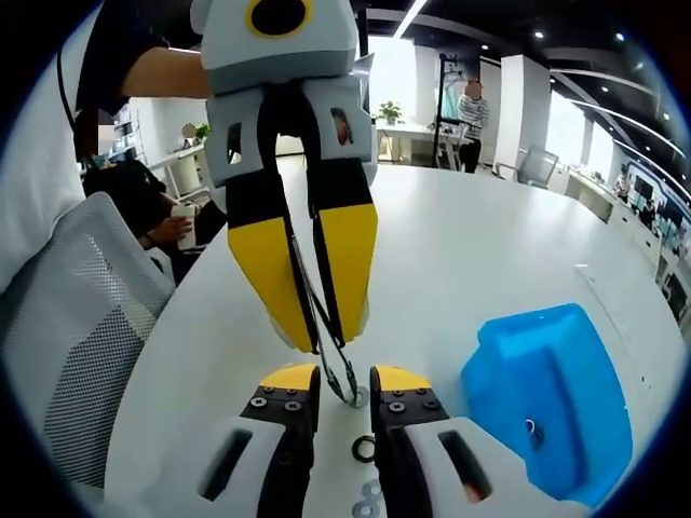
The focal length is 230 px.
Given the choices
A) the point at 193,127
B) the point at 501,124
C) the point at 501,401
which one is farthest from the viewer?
the point at 501,124

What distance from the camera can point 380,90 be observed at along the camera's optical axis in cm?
304.1

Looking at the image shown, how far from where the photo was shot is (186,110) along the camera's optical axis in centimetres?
260.2

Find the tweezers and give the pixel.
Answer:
(350,376)

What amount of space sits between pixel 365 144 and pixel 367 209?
3.3 cm

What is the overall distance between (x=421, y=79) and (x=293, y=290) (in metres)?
4.42

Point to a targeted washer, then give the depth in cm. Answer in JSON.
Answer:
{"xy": [356, 403], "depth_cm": 13.0}

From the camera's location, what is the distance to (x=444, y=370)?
145 millimetres

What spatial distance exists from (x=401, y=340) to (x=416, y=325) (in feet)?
0.07

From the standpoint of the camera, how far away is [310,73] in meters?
0.09

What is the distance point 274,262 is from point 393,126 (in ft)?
8.48

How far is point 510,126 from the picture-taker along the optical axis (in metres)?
2.62

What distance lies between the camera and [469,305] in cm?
19.3

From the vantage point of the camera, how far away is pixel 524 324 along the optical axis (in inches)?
4.61

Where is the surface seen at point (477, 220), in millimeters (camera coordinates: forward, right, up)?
(332, 218, 73)

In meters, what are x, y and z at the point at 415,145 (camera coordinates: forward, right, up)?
(2.368, 0.811, 1.417)

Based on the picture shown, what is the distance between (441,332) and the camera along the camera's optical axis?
173mm

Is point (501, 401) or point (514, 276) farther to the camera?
point (514, 276)

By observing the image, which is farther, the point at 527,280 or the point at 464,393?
the point at 527,280
